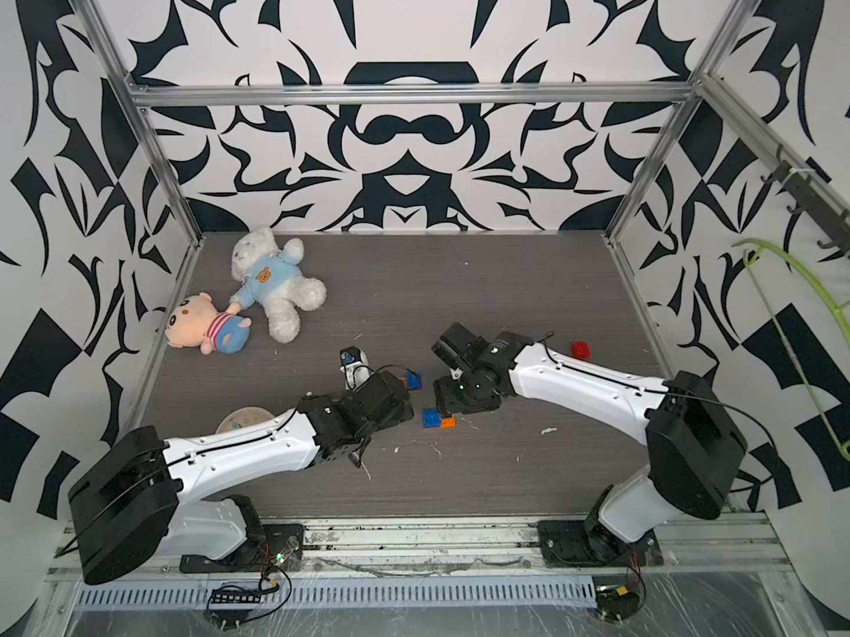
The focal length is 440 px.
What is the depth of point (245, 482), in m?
0.51
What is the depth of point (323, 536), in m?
0.77
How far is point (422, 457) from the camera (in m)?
0.86
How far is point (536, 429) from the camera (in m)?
0.89
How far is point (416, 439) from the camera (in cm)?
87.2
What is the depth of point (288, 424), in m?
0.54
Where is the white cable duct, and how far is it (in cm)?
(441, 594), 71.5 cm
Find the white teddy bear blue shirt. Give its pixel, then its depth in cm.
(281, 289), 101.6 cm
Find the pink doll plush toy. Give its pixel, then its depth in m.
(228, 332), 0.938 m
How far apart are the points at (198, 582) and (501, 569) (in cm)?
49.5
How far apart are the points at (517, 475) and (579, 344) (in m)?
0.32
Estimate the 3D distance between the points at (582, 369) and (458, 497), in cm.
40.8
